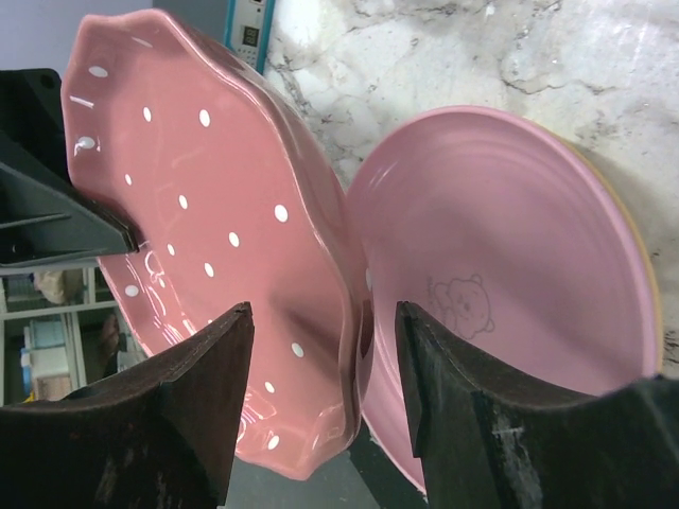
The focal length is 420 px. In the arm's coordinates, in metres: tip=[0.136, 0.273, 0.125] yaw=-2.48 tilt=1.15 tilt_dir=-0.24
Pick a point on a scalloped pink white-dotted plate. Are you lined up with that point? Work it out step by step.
Scalloped pink white-dotted plate: pixel (183, 140)
Spot straight below the gripper: (326, 312)
Gap right in the picture ~ -0.047 m
Gap up in the picture ~ 0.065 m
Picture right, in the arm's axes = (cos(yaw), sin(yaw)) = (cos(-2.48), sin(-2.48)) = (-0.789, -0.614)
Picture up, in the arm's axes = (-sin(yaw), cos(yaw)) = (0.614, -0.789)
Move = gap right * picture right + gap up * picture up = -0.047 * (-0.789, -0.614) + 0.065 * (0.614, -0.789) = (0.077, -0.022) m
Goal = tip + move = (0.136, 0.273) + (0.077, -0.022) = (0.213, 0.251) m
Length of the move = sqrt(0.077**2 + (-0.022)**2) = 0.080 m
Lined up (within 0.02 m)? 0.080 >= 0.02, so no
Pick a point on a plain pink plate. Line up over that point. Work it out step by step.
Plain pink plate: pixel (491, 228)
Spot straight below the gripper: (326, 312)
Gap right in the picture ~ -0.001 m
Gap up in the picture ~ 0.029 m
Picture right, in the arm's axes = (cos(yaw), sin(yaw)) = (cos(-2.48), sin(-2.48)) = (-0.789, -0.614)
Picture up, in the arm's axes = (-sin(yaw), cos(yaw)) = (0.614, -0.789)
Move = gap right * picture right + gap up * picture up = -0.001 * (-0.789, -0.614) + 0.029 * (0.614, -0.789) = (0.019, -0.022) m
Goal = tip + move = (0.136, 0.273) + (0.019, -0.022) = (0.155, 0.251) m
Length of the move = sqrt(0.019**2 + (-0.022)**2) = 0.029 m
Already lined up (within 0.02 m)? 0.029 >= 0.02, so no
